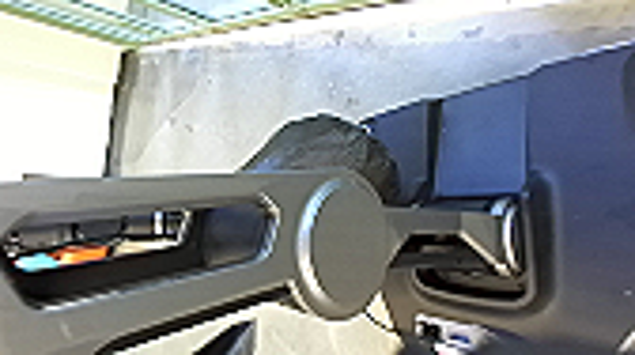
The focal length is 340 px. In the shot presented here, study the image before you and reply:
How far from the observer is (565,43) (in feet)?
2.48

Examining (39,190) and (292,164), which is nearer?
(39,190)

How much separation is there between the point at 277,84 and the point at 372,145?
3.718ft

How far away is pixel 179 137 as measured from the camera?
252.5 cm

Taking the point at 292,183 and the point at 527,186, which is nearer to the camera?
the point at 292,183

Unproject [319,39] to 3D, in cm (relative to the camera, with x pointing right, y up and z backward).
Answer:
(1.3, 57.2, -140.8)

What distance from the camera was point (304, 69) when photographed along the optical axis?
4.814 feet

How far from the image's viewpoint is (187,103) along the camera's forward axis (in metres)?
2.45

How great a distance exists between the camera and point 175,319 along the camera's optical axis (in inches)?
8.70

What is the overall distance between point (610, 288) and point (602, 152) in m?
0.19

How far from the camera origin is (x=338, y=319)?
0.957 feet

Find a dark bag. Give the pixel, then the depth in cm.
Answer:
[326, 152], 56.2 cm

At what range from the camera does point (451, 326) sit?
58.0 centimetres

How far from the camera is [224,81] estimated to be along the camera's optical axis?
79.99 inches

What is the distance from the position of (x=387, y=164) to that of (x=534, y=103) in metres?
0.26

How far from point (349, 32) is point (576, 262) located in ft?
3.50

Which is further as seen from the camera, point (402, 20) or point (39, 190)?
point (402, 20)

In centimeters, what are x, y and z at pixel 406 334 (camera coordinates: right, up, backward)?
(16.9, -29.5, -64.4)
